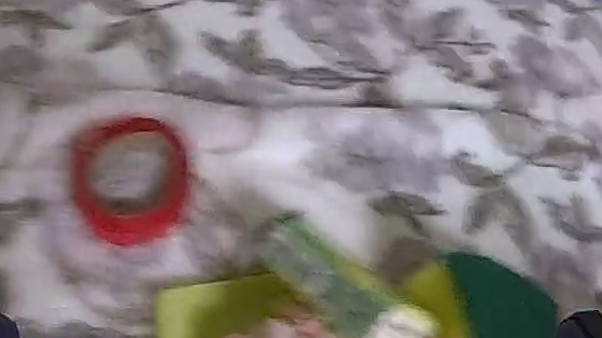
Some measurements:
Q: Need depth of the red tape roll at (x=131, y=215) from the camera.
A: 0.284 metres
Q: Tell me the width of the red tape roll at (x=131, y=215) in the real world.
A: 0.052 metres
